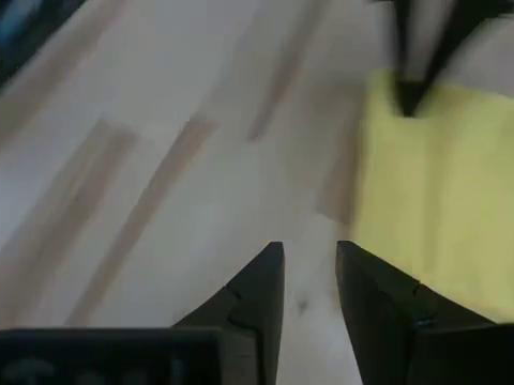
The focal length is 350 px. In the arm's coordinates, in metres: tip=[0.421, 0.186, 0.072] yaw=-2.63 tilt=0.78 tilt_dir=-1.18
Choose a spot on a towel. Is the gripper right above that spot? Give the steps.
Towel: at (484, 218)
Where the gripper would land: (273, 293)
Gap right in the picture ≈ 0.136 m
Gap up in the picture ≈ 0.049 m
Picture right, in the arm's axes = (cos(yaw), sin(yaw)) = (cos(-2.63), sin(-2.63)) = (-0.872, -0.490)
Picture up, in the arm's axes = (-sin(yaw), cos(yaw)) = (0.490, -0.872)
Move = gap right * picture right + gap up * picture up = 0.136 * (-0.872, -0.490) + 0.049 * (0.490, -0.872) = (-0.095, -0.109) m
Target = tip + move = (0.421, 0.186) + (-0.095, -0.109) = (0.326, 0.077) m
Distance to move = sqrt((-0.095)^2 + (-0.109)^2) = 0.145 m
Lined up (within 0.02 m)? 0.145 >= 0.02, so no
